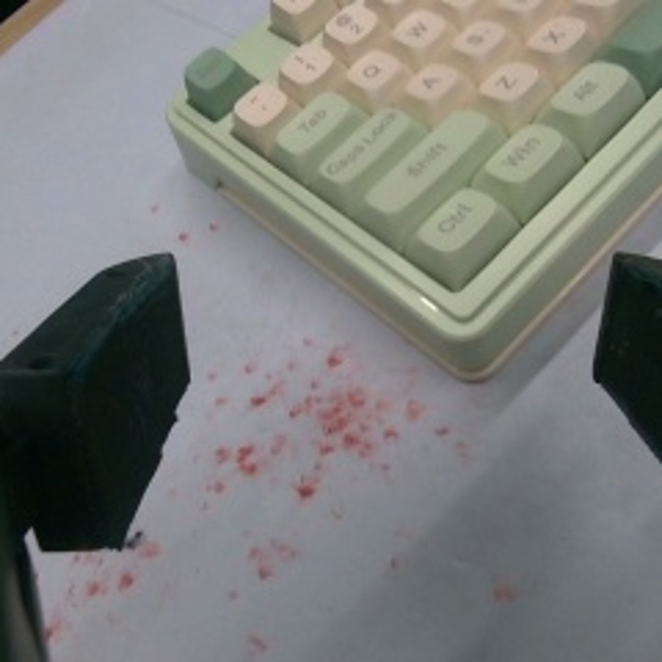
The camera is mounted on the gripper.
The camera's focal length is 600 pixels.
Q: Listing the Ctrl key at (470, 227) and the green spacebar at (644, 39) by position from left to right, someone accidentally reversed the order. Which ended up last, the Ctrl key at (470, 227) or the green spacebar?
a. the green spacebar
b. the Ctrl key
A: b. the Ctrl key
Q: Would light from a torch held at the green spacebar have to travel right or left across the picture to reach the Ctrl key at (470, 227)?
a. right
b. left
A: b. left
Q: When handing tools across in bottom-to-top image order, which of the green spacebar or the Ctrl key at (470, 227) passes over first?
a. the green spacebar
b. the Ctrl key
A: b. the Ctrl key
